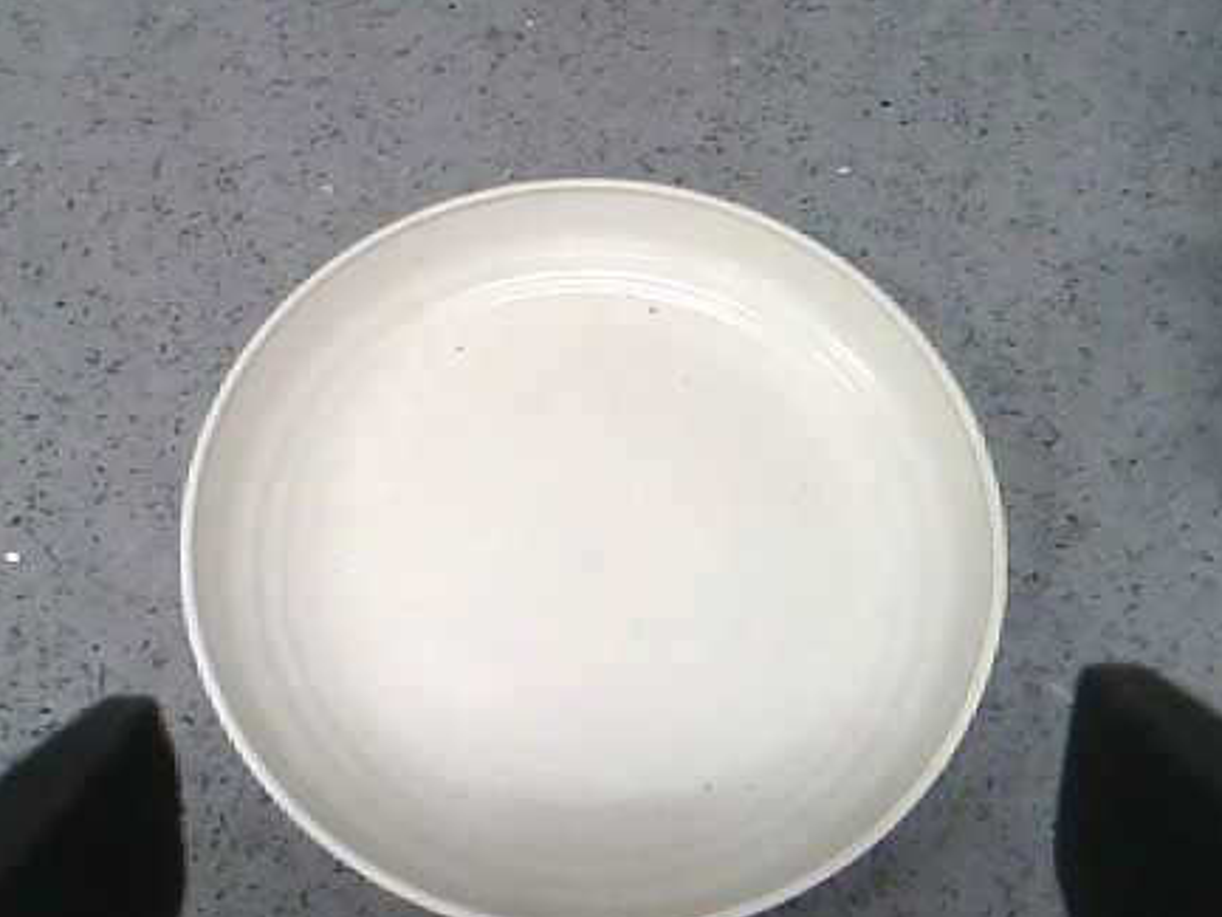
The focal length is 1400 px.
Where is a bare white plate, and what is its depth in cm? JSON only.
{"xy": [596, 545], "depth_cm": 34.8}
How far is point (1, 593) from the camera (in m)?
0.346
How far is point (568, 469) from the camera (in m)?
0.357
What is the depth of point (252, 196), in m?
0.405
